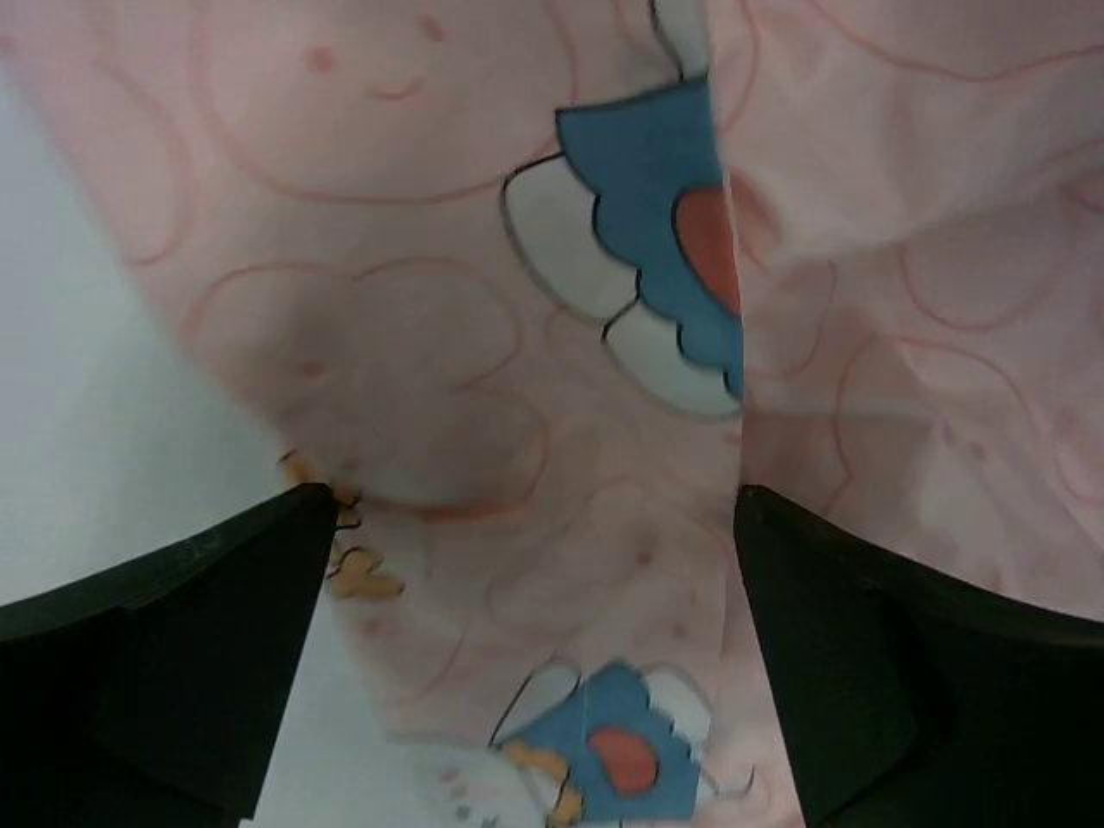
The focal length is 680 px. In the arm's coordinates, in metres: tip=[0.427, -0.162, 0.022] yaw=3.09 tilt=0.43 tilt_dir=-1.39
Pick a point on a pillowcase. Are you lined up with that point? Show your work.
Pillowcase: at (570, 397)
Going straight down, the gripper lands at: (530, 497)
Gap right in the picture ≈ 0.008 m
Gap up in the picture ≈ 0.023 m
Picture right, in the arm's axes = (cos(yaw), sin(yaw)) = (cos(3.09), sin(3.09)) = (-0.999, 0.052)
Picture up, in the arm's axes = (-sin(yaw), cos(yaw)) = (-0.052, -0.999)
Move = gap right × picture right + gap up × picture up = 0.008 × (-0.999, 0.052) + 0.023 × (-0.052, -0.999) = (-0.009, -0.023) m
New position = tip + move = (0.427, -0.162) + (-0.009, -0.023) = (0.418, -0.185) m
Distance to move = √((-0.009)² + (-0.023)²) = 0.025 m
Lined up (within 0.02 m)? 0.025 ≥ 0.02, so no
